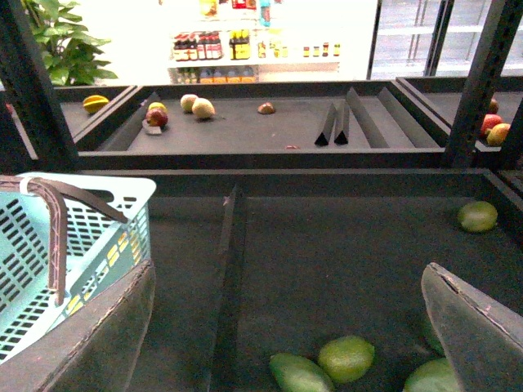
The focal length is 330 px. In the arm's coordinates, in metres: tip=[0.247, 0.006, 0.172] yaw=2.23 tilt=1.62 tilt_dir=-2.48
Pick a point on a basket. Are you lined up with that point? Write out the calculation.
Basket: pixel (106, 247)
Going straight down, the gripper lands: below the picture
Error right in the picture ≈ -0.228 m
Error up in the picture ≈ 0.284 m
Picture right, in the arm's axes = (cos(yaw), sin(yaw)) = (cos(2.23), sin(2.23)) = (-0.612, 0.790)
Picture up, in the arm's axes = (-sin(yaw), cos(yaw)) = (-0.790, -0.612)
Move = error right × picture right + error up × picture up = -0.228 × (-0.612, 0.790) + 0.284 × (-0.790, -0.612) = (-0.085, -0.354) m
New position = tip + move = (0.247, 0.006) + (-0.085, -0.354) = (0.162, -0.348) m
Length of the move = √((-0.085)² + (-0.354)²) = 0.364 m
Lined up (within 0.02 m)? 0.364 ≥ 0.02, so no
